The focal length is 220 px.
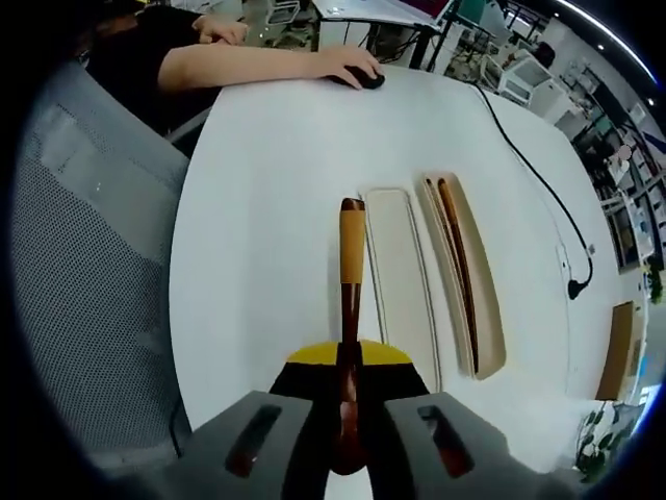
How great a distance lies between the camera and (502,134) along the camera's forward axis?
333mm

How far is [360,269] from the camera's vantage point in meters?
0.13

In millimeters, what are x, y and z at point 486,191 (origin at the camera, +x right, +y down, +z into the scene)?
(205, -75, 266)

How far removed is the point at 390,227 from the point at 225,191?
19.2 centimetres

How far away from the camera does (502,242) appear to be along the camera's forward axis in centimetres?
24.1

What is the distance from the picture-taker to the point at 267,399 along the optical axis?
5.7 centimetres

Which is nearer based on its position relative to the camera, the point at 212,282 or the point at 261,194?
the point at 212,282

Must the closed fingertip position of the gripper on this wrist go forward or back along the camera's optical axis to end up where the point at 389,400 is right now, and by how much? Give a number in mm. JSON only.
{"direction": "back", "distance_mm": 66}

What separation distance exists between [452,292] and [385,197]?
0.13 meters

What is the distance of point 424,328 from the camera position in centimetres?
19.5

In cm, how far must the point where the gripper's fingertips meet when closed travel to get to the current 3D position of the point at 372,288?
8.0

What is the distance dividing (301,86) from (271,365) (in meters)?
0.40

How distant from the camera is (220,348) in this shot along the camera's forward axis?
0.552 ft

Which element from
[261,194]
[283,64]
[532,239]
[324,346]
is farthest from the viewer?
[283,64]

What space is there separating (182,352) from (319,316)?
15.6cm

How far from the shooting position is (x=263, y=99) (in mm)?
285

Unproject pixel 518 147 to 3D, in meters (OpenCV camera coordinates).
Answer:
(0.375, -0.205, 0.331)

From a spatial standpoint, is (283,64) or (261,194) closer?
(261,194)

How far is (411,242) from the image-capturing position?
22.4 centimetres

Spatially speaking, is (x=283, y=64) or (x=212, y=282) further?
(x=283, y=64)

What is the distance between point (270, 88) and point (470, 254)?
400mm

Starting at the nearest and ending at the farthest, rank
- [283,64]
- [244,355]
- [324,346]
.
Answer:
[324,346], [244,355], [283,64]

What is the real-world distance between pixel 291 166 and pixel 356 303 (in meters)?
0.18

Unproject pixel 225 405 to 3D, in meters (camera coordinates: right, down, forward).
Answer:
(-0.119, 0.162, 0.148)

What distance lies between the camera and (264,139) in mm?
254

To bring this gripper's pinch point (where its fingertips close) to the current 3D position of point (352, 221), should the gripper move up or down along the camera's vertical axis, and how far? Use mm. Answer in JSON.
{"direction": "up", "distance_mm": 68}

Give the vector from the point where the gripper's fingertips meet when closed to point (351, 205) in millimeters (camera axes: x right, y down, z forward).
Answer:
(-7, -79, 12)
